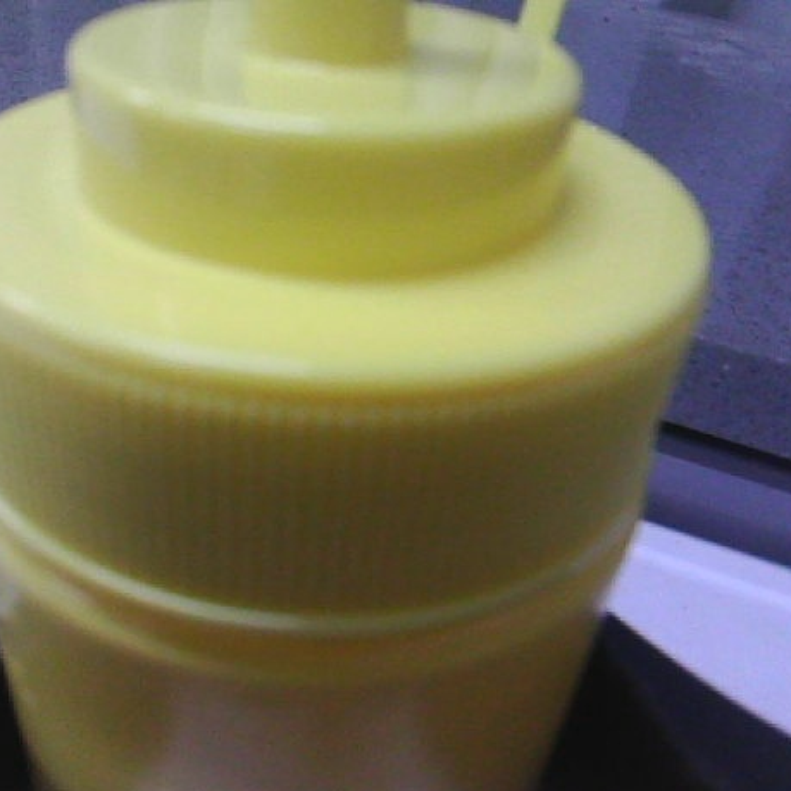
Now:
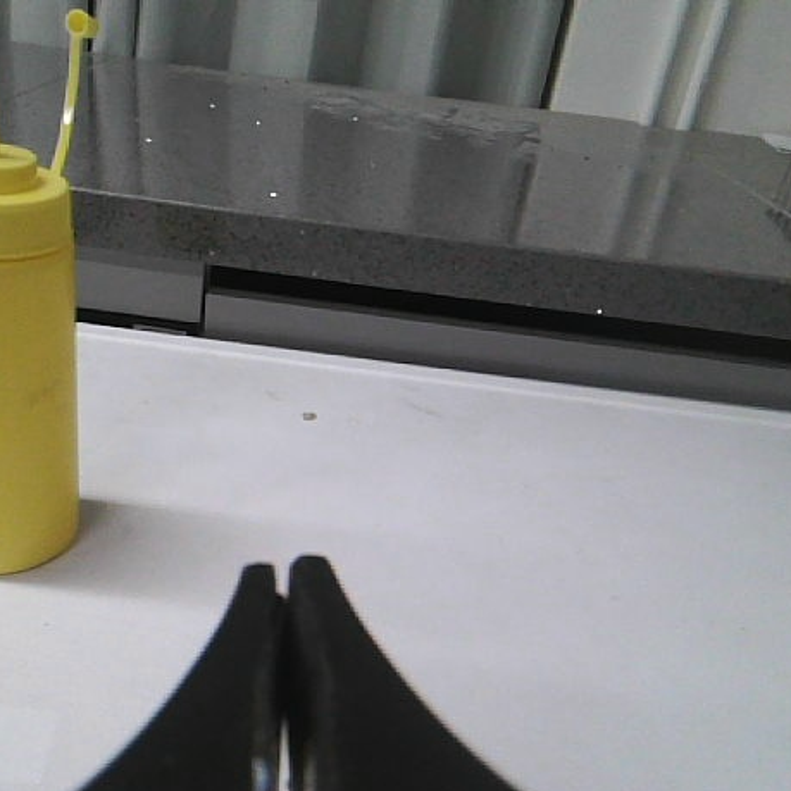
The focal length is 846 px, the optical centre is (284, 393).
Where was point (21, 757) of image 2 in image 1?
out of view
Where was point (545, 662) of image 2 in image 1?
out of view
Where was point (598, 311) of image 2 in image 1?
out of view
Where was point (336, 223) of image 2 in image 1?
out of view
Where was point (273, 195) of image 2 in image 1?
hidden
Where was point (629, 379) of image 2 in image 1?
out of view
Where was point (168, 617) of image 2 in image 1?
out of view
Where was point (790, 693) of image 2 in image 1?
out of view
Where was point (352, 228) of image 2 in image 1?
out of view
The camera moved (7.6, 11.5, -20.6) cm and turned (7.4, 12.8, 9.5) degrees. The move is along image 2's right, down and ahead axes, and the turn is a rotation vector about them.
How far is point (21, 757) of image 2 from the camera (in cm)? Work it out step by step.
In image 1: out of view, so can't triangulate
Depth ≈ 28.9 cm
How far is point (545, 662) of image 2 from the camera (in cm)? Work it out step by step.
In image 1: out of view, so can't triangulate
Depth ≈ 35.4 cm
